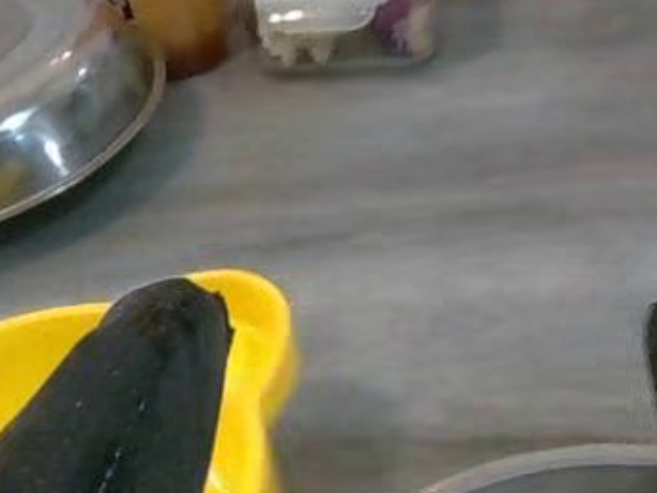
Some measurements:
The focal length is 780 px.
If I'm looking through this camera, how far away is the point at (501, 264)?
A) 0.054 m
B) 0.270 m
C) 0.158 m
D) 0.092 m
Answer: B)
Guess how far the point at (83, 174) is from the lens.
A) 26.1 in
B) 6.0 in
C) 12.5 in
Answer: C)
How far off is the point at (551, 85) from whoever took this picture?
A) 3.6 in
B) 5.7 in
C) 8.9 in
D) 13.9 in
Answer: D)
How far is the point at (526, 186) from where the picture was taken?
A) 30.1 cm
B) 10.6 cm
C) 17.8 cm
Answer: A)
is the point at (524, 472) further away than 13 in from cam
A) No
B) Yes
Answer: A)
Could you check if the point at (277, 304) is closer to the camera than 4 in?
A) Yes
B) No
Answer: B)
